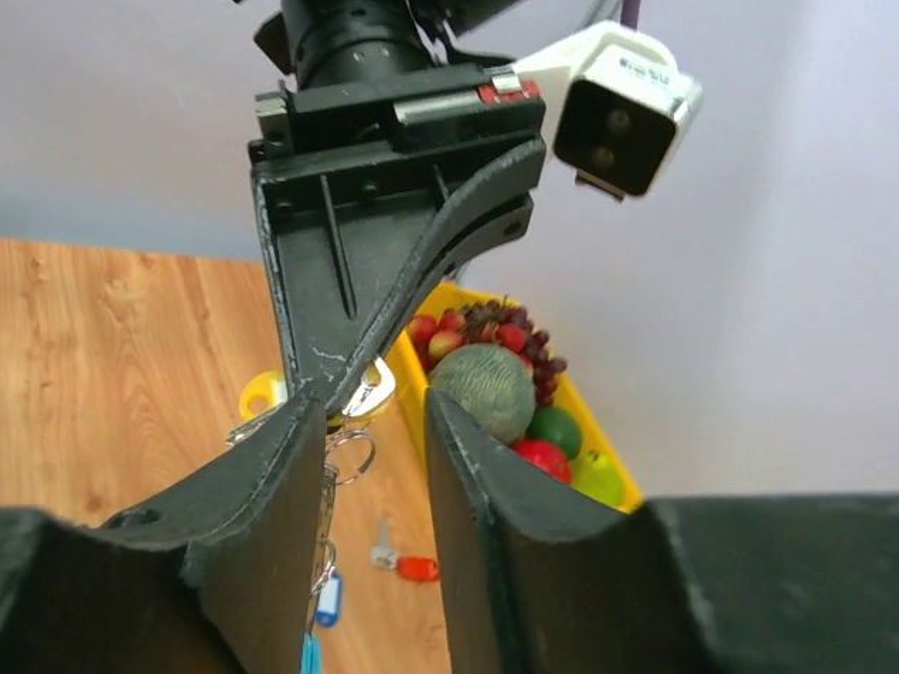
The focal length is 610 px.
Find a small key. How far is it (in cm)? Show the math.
Location: (385, 554)
Opposite edges: (385, 518), (385, 569)
Span in pixels = 569 - 518 = 51 px
Real span ≈ 4.7 cm
Distance from the camera = focal length · real span / span in pixels = 610 · 4.7 / 51 = 56.2 cm
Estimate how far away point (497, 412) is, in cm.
63.0
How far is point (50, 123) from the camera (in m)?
0.652
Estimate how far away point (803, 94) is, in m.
0.626
